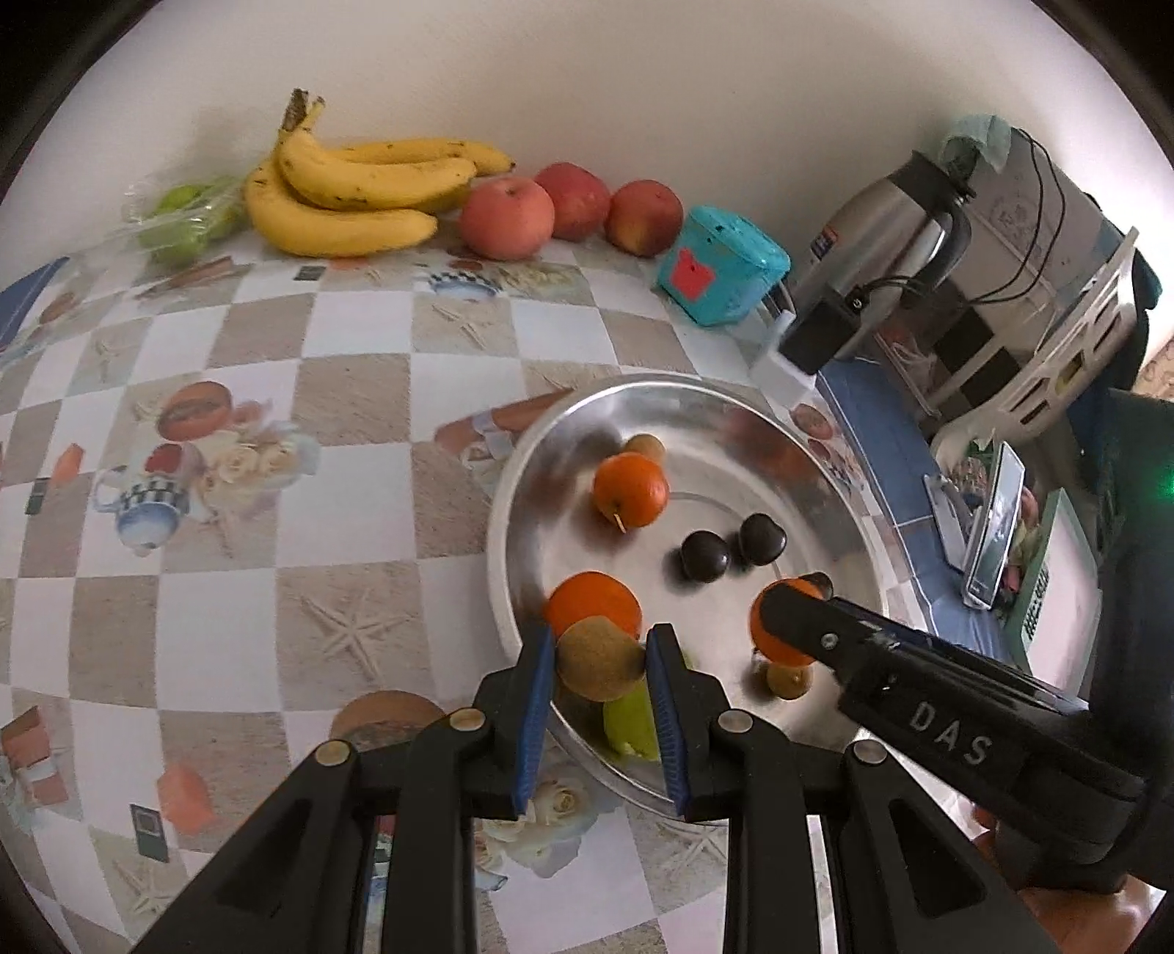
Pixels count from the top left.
Which is further off, the small brownish-yellow round fruit at <601, 660> or the teal box? -> The teal box lies farther out.
Find the real distance, not the image one, between the teal box at <723, 263> and the small brownish-yellow round fruit at <601, 660>. (Unit: m) No need to be exact. -> Roughly 0.31 meters in a straight line.
